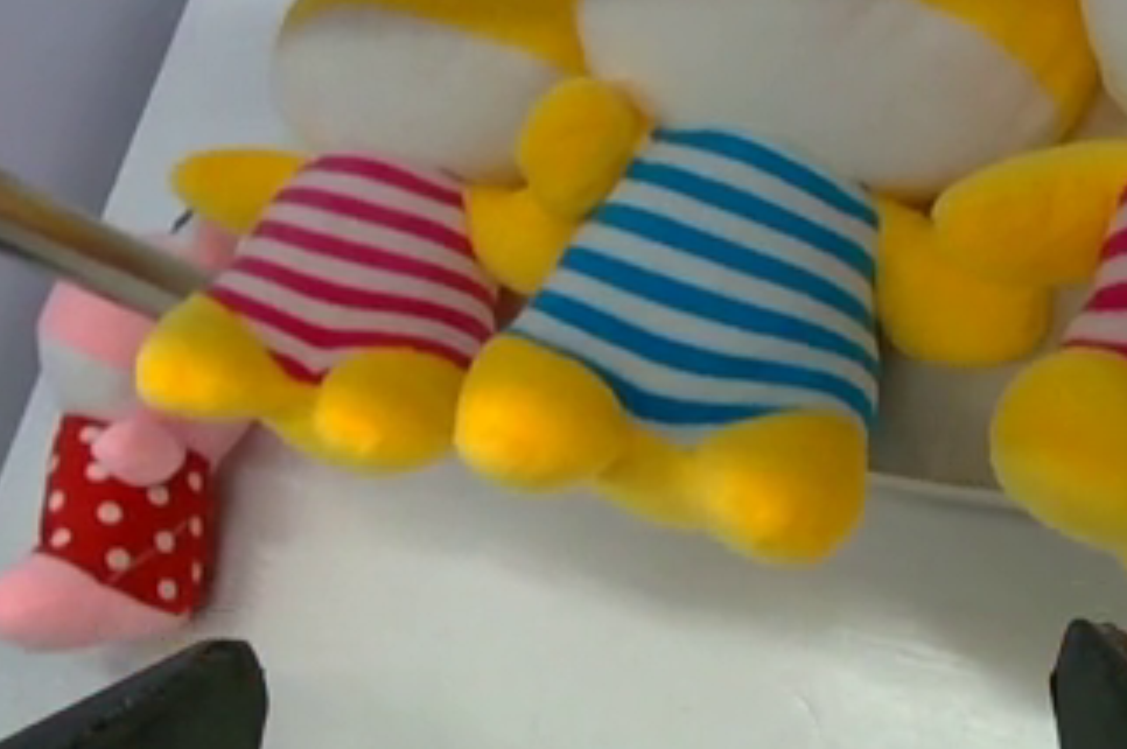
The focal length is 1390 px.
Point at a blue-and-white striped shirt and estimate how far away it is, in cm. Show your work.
Pixel: (715, 281)
Edge pixels: (547, 281), (873, 281)
Size in the image = 873 - 547 = 326 px
Actual size ≈ 7.2 cm
Depth = focal length × actual size / size in the image = 1390 × 7.2 / 326 = 30.7 cm
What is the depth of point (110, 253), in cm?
47.2
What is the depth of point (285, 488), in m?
0.590
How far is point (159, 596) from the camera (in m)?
0.580
